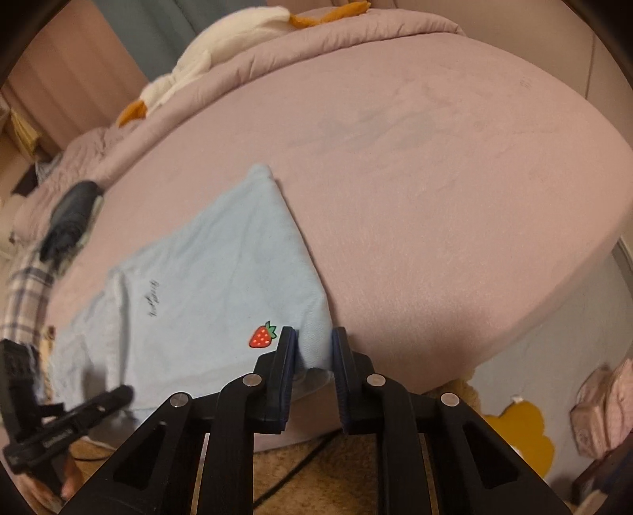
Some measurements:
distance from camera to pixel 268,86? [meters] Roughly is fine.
0.38 m

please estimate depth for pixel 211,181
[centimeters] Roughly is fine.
25 cm

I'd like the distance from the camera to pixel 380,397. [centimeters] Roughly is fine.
7 cm

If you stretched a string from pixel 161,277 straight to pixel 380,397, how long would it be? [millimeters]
201 mm

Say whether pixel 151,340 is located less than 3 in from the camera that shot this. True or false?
False

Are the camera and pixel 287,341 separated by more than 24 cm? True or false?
False

